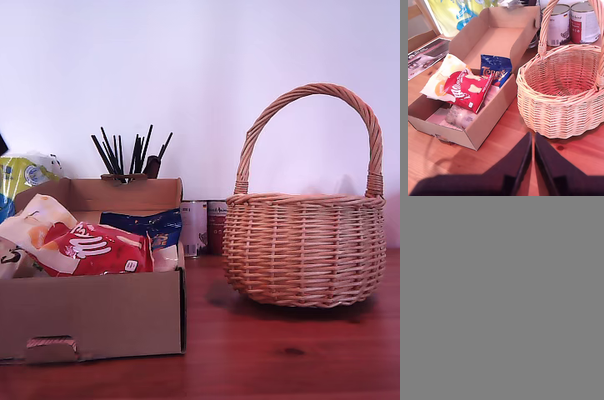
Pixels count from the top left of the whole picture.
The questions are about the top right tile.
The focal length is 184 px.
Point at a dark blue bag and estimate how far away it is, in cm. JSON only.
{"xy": [495, 70], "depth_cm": 50.0}
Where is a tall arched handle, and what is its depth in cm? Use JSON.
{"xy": [603, 53], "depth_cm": 27.2}
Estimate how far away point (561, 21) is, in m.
0.636
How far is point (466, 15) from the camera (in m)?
0.781
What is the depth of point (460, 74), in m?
0.466
